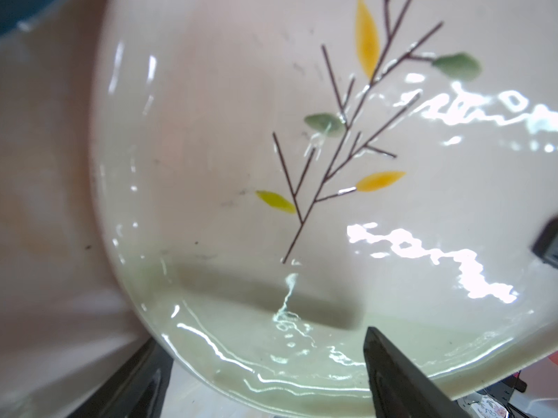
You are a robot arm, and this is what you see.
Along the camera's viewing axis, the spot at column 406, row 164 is 0.07 meters out.
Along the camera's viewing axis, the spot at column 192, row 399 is 0.12 meters out.
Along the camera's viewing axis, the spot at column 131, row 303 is 0.07 meters out.
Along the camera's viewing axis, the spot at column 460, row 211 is 0.08 meters out.
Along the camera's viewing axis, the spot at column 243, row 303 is 0.09 meters out.
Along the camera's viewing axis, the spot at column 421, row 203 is 0.08 meters out.
